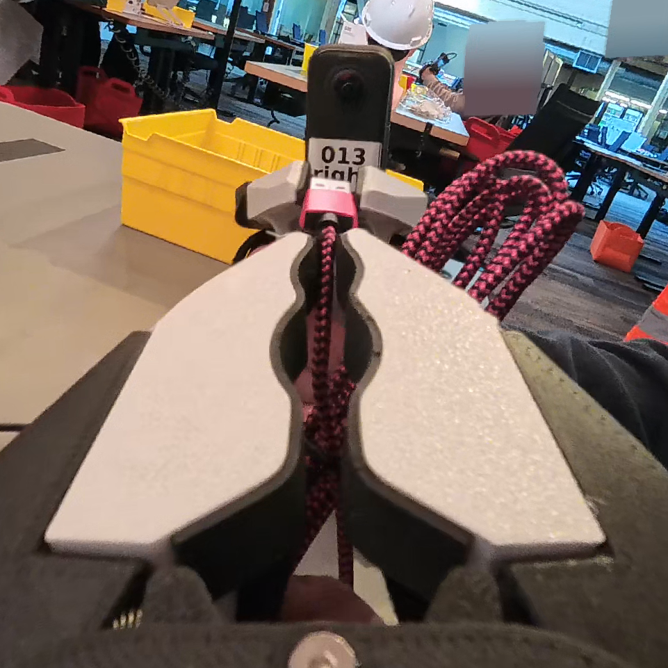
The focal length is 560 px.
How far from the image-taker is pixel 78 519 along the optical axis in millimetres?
67

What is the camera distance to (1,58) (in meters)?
3.104

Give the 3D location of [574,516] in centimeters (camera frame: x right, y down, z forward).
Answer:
(2.8, 2.1, 6.8)

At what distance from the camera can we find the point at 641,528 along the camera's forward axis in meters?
0.067

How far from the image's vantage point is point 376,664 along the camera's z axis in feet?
0.173

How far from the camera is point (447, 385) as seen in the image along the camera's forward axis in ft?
0.278

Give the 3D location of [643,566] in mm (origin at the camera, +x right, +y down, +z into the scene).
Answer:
(34, 25, 64)

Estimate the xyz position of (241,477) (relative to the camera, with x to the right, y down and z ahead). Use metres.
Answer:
(-0.012, 0.018, 0.072)

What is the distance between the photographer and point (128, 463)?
0.074m

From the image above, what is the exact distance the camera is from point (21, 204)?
0.516 m

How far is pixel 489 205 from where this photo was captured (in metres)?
0.141

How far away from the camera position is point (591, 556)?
6.5 centimetres
